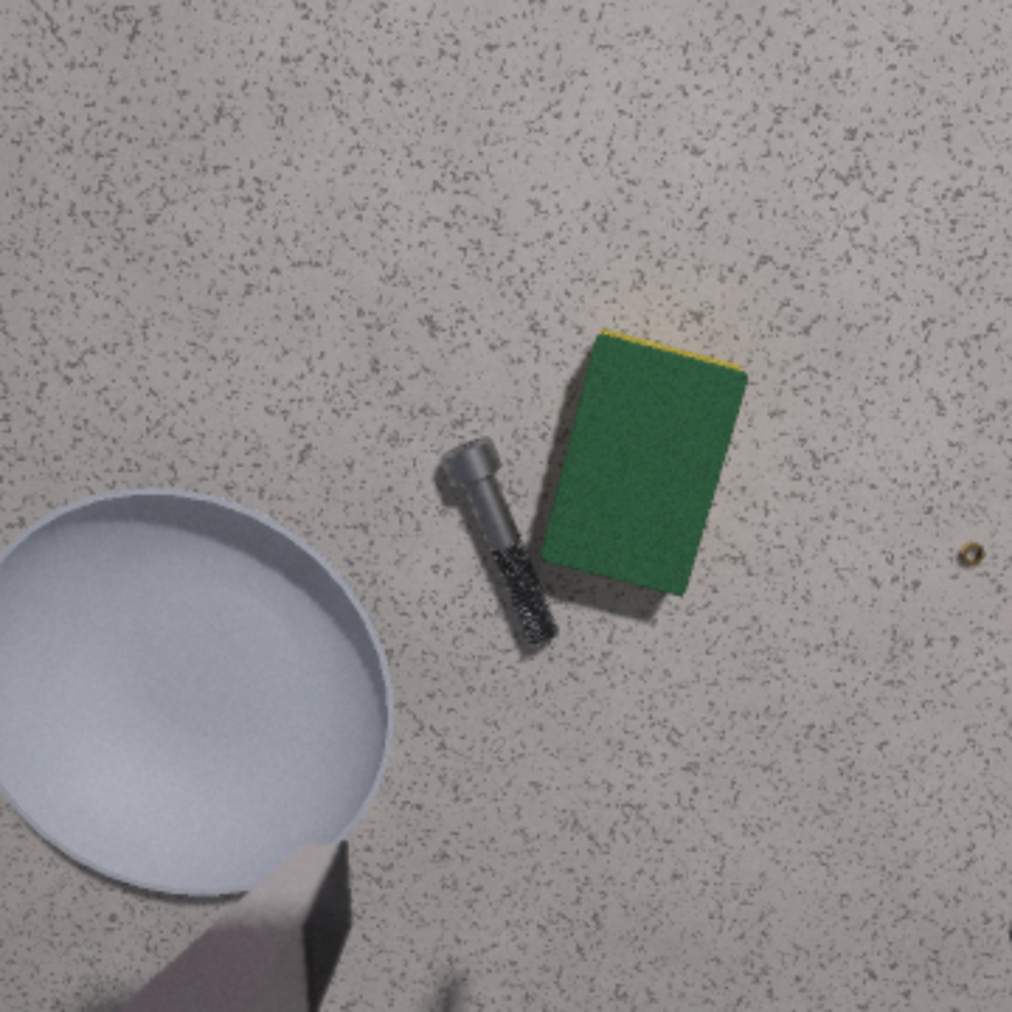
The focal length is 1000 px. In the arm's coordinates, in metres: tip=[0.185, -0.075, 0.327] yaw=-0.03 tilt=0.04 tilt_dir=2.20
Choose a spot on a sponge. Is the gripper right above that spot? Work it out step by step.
Sponge: pixel (642, 462)
Where the gripper would land: (658, 472)
Offset right in the image ≈ -0.007 m
Offset up in the image ≈ 0.004 m
Image right, in the arm's axes = (cos(yaw), sin(yaw)) = (cos(-0.03), sin(-0.03)) = (1.000, -0.030)
Image up, in the arm's axes = (-sin(yaw), cos(yaw)) = (0.030, 1.000)
Move = offset right × image right + offset up × image up = -0.007 × (1.000, -0.030) + 0.004 × (0.030, 1.000) = (-0.007, 0.004) m
New position = tip + move = (0.185, -0.075) + (-0.007, 0.004) = (0.178, -0.071) m
Length of the move = √((-0.007)² + 0.004²) = 0.008 m
Lined up (within 0.02 m)? 0.008 < 0.02, so yes
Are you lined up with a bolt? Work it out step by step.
Bolt: pixel (501, 535)
Where the gripper would land: (658, 472)
Offset right in the image ≈ -0.069 m
Offset up in the image ≈ -0.034 m
Image right, in the arm's axes = (cos(yaw), sin(yaw)) = (cos(-0.03), sin(-0.03)) = (1.000, -0.030)
Image up, in the arm's axes = (-sin(yaw), cos(yaw)) = (0.030, 1.000)
Move = offset right × image right + offset up × image up = -0.069 × (1.000, -0.030) + (-0.034) × (0.030, 1.000) = (-0.070, -0.032) m
New position = tip + move = (0.185, -0.075) + (-0.070, -0.032) = (0.115, -0.107) m
Length of the move = √((-0.070)² + (-0.032)²) = 0.077 m
Lined up (within 0.02 m)? 0.077 ≥ 0.02, so no
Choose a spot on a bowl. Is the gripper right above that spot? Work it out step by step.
Bowl: pixel (175, 690)
Where the gripper would land: (658, 472)
Offset right in the image ≈ -0.231 m
Offset up in the image ≈ -0.121 m
Image right, in the arm's axes = (cos(yaw), sin(yaw)) = (cos(-0.03), sin(-0.03)) = (1.000, -0.030)
Image up, in the arm's axes = (-sin(yaw), cos(yaw)) = (0.030, 1.000)
Move = offset right × image right + offset up × image up = -0.231 × (1.000, -0.030) + (-0.121) × (0.030, 1.000) = (-0.235, -0.114) m
New position = tip + move = (0.185, -0.075) + (-0.235, -0.114) = (-0.050, -0.189) m
Length of the move = √((-0.235)² + (-0.114)²) = 0.261 m
Lined up (within 0.02 m)? 0.261 ≥ 0.02, so no
